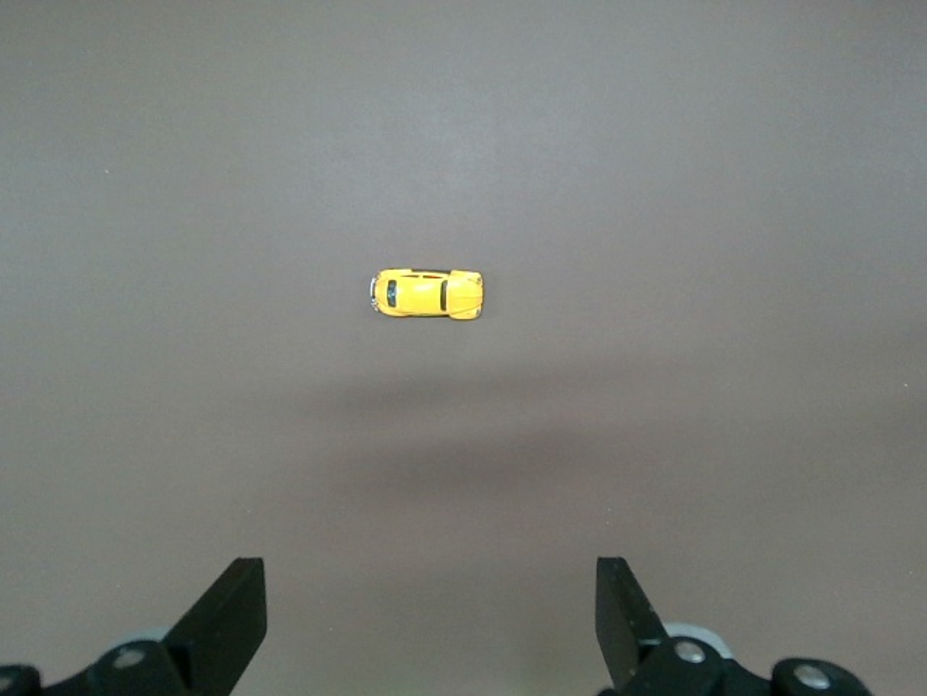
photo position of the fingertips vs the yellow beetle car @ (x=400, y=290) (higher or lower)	lower
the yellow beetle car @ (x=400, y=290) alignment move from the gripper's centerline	left 5.5 cm, up 9.0 cm
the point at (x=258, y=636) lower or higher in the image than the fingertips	lower
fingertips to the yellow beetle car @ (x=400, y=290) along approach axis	38.5 cm
